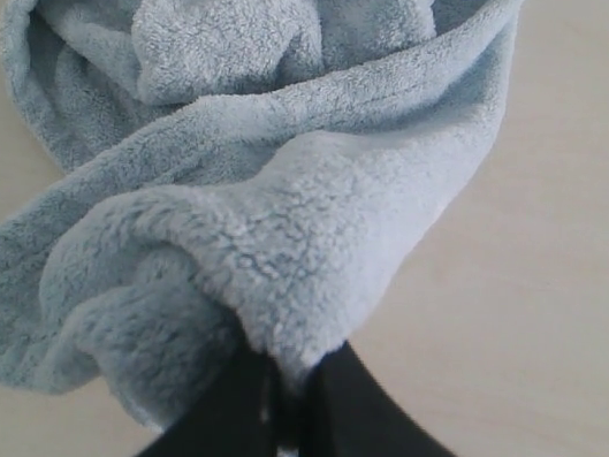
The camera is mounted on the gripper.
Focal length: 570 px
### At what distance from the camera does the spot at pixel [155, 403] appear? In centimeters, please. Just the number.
11.2

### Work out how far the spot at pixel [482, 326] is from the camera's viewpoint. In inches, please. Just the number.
11.6

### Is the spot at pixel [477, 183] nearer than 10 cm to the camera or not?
No.

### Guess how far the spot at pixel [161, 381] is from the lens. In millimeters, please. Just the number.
112

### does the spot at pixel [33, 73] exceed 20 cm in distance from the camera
Yes.

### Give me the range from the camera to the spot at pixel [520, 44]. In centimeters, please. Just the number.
32.6

